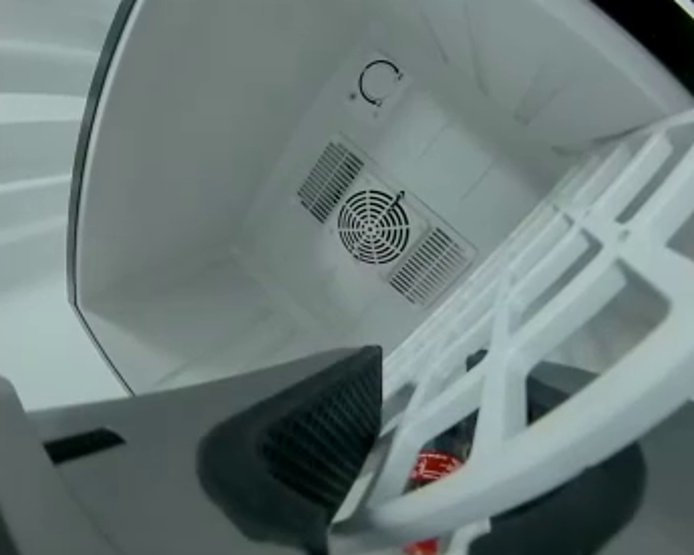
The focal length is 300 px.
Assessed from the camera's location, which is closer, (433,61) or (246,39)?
(246,39)

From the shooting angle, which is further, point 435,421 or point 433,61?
point 433,61

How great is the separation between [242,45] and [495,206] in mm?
255

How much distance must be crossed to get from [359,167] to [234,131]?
0.418 feet

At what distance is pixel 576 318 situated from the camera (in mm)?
65

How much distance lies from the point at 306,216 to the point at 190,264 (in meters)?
0.15

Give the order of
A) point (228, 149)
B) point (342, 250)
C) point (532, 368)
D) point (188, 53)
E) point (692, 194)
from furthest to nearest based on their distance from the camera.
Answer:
point (342, 250) > point (228, 149) > point (188, 53) > point (532, 368) > point (692, 194)

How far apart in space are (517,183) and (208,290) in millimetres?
360

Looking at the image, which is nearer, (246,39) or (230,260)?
(246,39)

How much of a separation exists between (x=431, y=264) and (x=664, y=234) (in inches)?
10.25

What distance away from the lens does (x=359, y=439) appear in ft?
0.37

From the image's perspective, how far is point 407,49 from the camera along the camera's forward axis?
0.23 metres

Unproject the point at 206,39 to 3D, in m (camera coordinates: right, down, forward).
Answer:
(-0.103, -0.148, 0.160)

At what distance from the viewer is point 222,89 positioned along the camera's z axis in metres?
0.21

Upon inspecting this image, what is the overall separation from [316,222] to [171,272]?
17.2 cm

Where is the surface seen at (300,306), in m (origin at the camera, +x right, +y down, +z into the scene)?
(-0.060, 0.038, 0.412)

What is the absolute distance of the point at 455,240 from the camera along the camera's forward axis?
11.29 inches

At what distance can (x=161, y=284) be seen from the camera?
32.8cm

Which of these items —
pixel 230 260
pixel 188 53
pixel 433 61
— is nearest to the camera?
pixel 188 53

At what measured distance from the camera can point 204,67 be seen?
0.585 feet

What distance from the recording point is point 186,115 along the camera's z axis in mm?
204

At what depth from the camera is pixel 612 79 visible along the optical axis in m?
0.05

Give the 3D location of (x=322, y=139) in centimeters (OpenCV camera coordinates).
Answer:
(-3.1, -14.7, 31.1)
